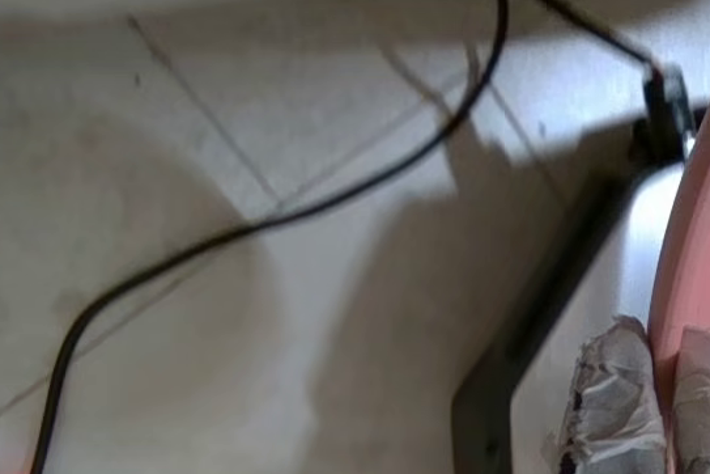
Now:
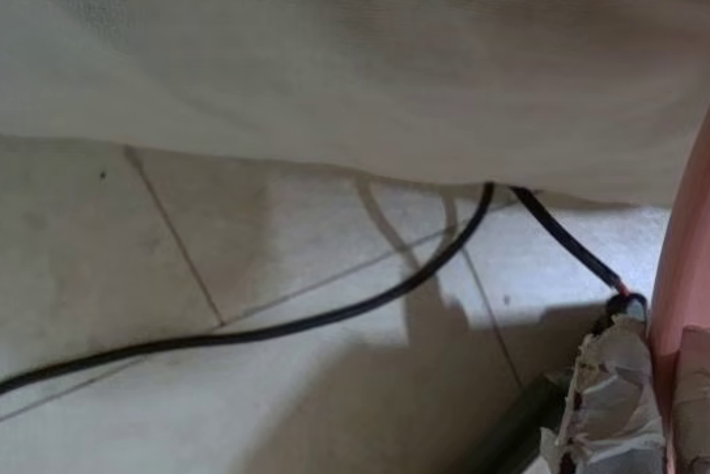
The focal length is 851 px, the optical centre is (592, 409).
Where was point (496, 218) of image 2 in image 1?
[515, 47]
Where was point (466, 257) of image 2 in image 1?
[494, 93]
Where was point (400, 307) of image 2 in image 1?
[443, 156]
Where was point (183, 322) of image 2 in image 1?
[245, 211]
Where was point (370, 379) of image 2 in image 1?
[429, 233]
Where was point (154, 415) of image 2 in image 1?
[240, 305]
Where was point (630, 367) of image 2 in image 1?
on the gripper
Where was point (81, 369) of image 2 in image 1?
[165, 273]
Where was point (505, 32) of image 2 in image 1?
out of view
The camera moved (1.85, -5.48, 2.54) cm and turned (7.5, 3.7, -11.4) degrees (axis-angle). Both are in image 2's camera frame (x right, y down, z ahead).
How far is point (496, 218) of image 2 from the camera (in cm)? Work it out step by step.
Match in image 1: (515, 47)
Lens distortion: small
With the camera's turn undone = (515, 47) rotated by (-7.5, -3.7, 11.4) degrees = (524, 157)
Disparity in y = 157 - 218 = -61 px
Pixels from centre = 157 - 409 = -252 px
Depth = (focal length * move down - pixels from centre * move ahead) / disparity = (851 * (-5.48) - (-252) * 2.54) / (-61) = (-4663.48 - (-640.08)) / (-61) = -4023.4 / (-61) = 66.0 cm
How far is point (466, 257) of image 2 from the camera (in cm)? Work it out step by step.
Match in image 1: (494, 93)
Lens distortion: small
With the camera's turn undone = (494, 93) rotated by (-7.5, -3.7, 11.4) degrees = (495, 194)
Disparity in y = 194 - 257 = -63 px
Pixels from centre = 194 - 409 = -215 px
Depth = (focal length * move down - pixels from centre * move ahead) / disparity = (851 * (-5.48) - (-215) * 2.54) / (-63) = (-4663.48 - (-546.1)) / (-63) = -4117.38 / (-63) = 65.4 cm
